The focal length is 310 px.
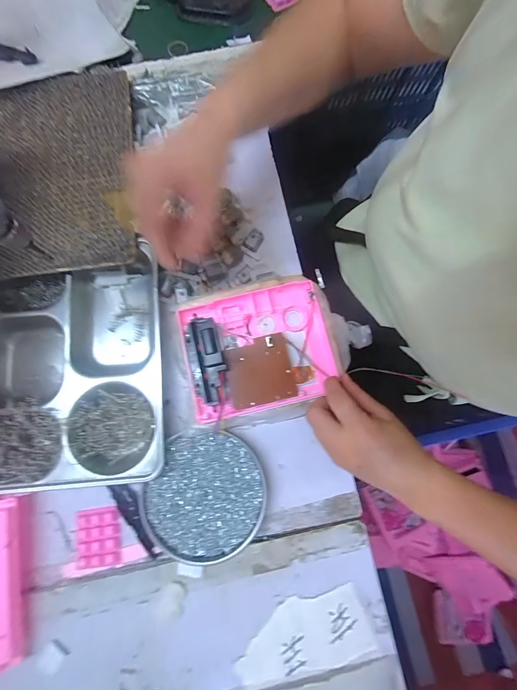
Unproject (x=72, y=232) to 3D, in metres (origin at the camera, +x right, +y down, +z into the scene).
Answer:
(-0.226, -0.137, 0.349)

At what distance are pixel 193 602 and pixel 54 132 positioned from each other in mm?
592

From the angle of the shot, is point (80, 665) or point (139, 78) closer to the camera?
point (80, 665)

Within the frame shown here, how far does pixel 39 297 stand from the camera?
1.195 feet

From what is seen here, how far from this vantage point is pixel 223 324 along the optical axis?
1.178 ft

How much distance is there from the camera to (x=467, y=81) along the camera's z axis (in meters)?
0.205

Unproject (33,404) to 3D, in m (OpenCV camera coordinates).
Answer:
(-0.255, 0.065, 0.334)

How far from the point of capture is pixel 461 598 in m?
0.939

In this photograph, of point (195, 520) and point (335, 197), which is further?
point (335, 197)

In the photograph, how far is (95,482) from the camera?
32.9 cm

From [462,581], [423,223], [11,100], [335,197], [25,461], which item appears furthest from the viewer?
[335,197]

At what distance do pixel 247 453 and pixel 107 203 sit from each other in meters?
0.348

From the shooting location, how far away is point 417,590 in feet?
3.955

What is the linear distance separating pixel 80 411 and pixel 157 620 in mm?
239

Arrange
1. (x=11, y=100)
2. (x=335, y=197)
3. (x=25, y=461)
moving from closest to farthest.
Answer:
1. (x=25, y=461)
2. (x=11, y=100)
3. (x=335, y=197)

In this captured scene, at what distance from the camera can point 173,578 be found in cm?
34.5

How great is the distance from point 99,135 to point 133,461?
1.356 ft

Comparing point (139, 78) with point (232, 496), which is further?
point (139, 78)

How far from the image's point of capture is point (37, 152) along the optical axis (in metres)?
0.369

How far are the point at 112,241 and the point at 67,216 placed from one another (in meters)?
0.071

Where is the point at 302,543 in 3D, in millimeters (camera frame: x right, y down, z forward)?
(47, 220, 362)

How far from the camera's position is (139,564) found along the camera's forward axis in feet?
1.144

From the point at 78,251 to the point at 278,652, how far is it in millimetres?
495
